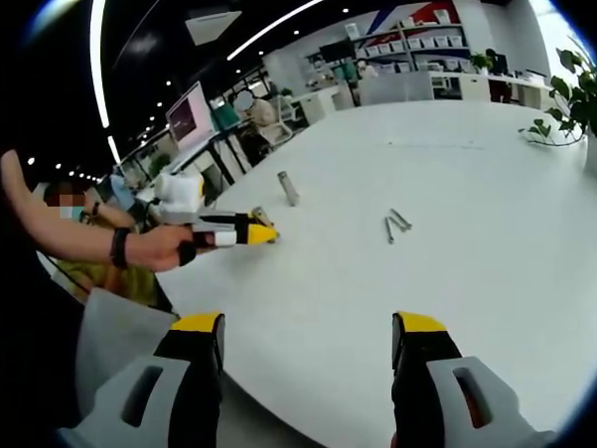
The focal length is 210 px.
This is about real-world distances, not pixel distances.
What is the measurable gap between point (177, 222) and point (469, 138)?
65.4 centimetres

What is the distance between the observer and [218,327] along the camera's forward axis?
8.7 centimetres

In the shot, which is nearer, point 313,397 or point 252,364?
point 313,397

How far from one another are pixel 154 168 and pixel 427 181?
3.496 m

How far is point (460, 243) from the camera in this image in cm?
20.5

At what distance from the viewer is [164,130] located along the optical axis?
13.949ft

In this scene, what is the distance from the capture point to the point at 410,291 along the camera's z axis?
19.5 centimetres

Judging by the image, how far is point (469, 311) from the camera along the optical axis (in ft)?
0.470

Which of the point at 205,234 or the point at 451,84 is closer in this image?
the point at 205,234

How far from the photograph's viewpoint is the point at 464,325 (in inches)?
5.37

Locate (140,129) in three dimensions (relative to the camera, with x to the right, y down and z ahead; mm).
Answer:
(-4022, -2380, 3813)

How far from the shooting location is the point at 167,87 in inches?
132.64

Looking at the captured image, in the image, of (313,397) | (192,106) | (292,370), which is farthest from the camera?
(192,106)

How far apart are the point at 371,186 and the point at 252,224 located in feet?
0.737

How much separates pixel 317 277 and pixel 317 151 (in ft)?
1.556

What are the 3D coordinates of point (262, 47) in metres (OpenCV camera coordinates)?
(-0.984, -4.731, 4.093)

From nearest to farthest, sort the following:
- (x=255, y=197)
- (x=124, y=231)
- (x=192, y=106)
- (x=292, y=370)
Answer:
(x=292, y=370) < (x=124, y=231) < (x=255, y=197) < (x=192, y=106)

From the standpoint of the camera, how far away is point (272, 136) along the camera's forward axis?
235.5cm

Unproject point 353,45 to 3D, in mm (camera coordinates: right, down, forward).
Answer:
(960, -3198, 2647)

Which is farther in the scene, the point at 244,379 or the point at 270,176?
the point at 270,176

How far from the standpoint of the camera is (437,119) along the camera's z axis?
0.525 metres

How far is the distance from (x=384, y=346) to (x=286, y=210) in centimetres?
31.7

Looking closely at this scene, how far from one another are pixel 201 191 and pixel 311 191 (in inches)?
9.28
